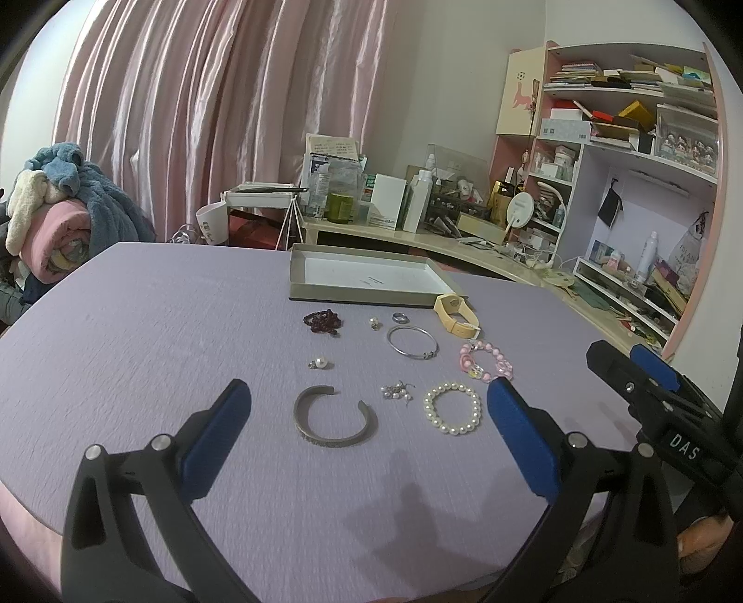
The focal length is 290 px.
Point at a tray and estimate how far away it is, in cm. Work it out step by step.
Pixel: (323, 273)
Opposite edges: (290, 271), (452, 281)
Size in pixels = √((452 − 290)² + (281 − 271)²) = 162 px
Actual size ≈ 30.4 cm
Depth = focal length × actual size / size in pixels = 290 × 30.4 / 162 = 54.4 cm
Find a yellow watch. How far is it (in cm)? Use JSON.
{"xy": [447, 304], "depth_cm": 44.0}
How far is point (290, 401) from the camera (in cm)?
24.1
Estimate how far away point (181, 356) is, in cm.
25.2
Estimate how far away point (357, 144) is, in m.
1.054
